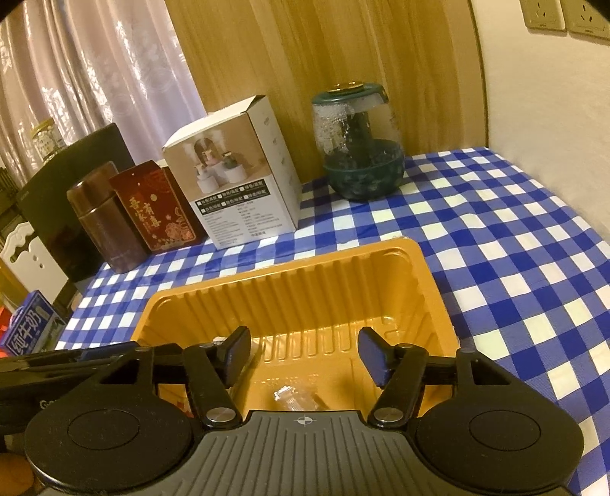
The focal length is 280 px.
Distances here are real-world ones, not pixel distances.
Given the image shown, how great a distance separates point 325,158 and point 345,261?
0.219 metres

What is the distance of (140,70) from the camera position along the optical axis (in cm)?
97.5

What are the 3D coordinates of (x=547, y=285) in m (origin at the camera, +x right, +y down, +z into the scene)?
(0.249, 0.022, 0.212)

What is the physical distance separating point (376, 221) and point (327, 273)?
166 millimetres

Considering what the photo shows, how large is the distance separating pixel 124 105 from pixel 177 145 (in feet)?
4.159

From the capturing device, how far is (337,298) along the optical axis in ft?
0.826

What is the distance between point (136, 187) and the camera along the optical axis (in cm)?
39.3

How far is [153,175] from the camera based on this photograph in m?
0.381

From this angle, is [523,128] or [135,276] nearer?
[523,128]

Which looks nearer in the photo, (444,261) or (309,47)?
(444,261)

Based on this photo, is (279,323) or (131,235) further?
(131,235)

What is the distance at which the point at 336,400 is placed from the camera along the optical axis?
8.29 inches

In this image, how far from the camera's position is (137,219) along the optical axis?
0.433m

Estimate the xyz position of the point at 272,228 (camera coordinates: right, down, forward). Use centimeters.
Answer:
(-4.7, -5.1, 40.8)

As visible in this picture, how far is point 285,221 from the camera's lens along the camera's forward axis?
39.9cm

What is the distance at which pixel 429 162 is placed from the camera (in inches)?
18.02

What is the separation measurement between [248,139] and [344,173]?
14.3 cm
